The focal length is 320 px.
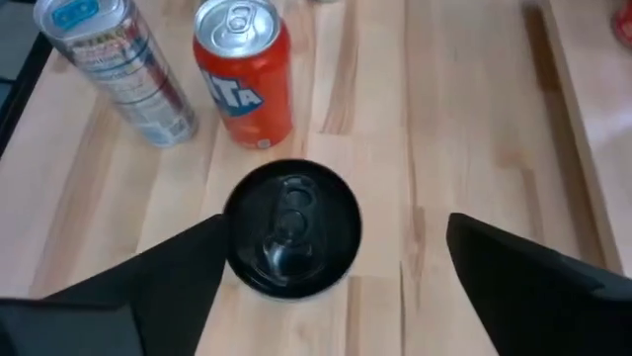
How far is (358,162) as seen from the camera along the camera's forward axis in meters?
0.302

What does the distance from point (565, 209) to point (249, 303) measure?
0.972 ft

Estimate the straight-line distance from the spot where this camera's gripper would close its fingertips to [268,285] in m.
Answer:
0.033

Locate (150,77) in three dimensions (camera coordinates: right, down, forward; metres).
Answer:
(-0.112, -0.067, 0.219)

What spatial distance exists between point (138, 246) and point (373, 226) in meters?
0.200

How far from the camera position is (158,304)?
66 mm

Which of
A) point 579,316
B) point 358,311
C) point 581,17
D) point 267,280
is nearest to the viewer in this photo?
point 579,316

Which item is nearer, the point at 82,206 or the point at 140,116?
the point at 140,116

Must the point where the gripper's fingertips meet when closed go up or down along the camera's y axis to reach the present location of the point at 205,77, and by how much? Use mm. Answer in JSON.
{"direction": "up", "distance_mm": 84}

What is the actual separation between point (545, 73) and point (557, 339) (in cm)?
37.9

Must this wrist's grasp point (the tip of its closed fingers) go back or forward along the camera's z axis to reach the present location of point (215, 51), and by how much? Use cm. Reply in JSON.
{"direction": "forward", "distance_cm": 8.1}

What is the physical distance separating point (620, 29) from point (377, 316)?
356 millimetres

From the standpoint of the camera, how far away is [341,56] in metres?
0.344

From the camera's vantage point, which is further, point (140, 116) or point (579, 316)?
point (140, 116)

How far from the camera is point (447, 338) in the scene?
252 mm

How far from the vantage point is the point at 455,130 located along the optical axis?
0.319 m

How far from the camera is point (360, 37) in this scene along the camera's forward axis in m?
0.355

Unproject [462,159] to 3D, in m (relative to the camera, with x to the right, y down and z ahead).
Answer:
(0.144, -0.015, 0.308)

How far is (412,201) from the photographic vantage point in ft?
0.955

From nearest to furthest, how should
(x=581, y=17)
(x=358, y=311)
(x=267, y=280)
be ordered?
(x=267, y=280)
(x=358, y=311)
(x=581, y=17)

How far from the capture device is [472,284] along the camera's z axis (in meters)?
0.092

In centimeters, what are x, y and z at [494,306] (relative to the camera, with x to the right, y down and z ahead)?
(4.7, 3.4, 8.3)

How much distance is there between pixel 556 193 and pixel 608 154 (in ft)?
0.168

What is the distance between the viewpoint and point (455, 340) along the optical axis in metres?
0.252

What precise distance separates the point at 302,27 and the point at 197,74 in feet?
0.414

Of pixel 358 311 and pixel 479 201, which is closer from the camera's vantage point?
pixel 358 311

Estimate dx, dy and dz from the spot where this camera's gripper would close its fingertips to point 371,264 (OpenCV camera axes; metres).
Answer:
(0.039, 0.056, 0.161)
